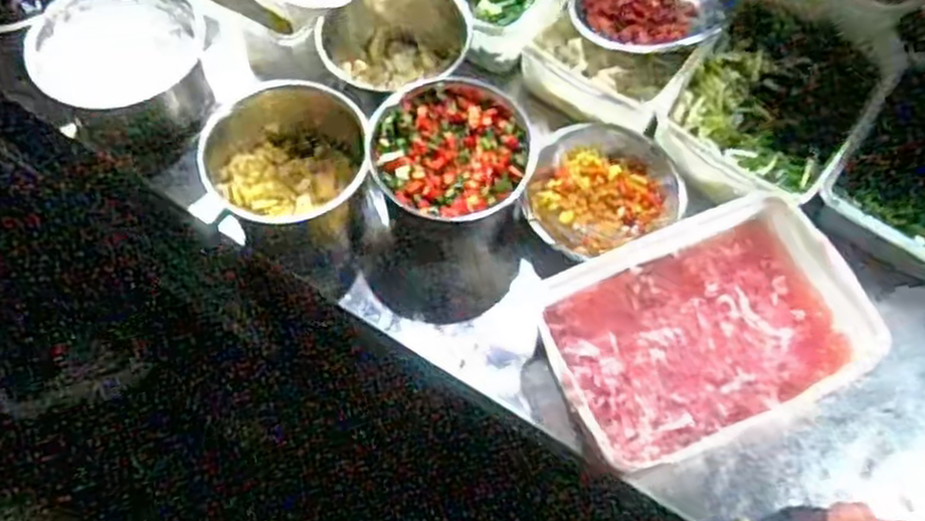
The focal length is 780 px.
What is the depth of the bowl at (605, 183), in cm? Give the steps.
Edge pixels: (523, 195), (687, 195)
Actual size ≈ 17.5 cm
Size in pixels = 687 - 523 = 164 px
Depth = focal length * actual size / size in pixels = 780 * 17.5 / 164 = 83.2 cm
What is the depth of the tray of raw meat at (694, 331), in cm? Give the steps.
Edge pixels: (563, 396), (853, 272)
Actual size ≈ 30.4 cm
Size in pixels = sqrt((853 - 563)^2 + (396 - 272)^2) = 315 px
Depth = focal length * actual size / size in pixels = 780 * 30.4 / 315 = 75.3 cm
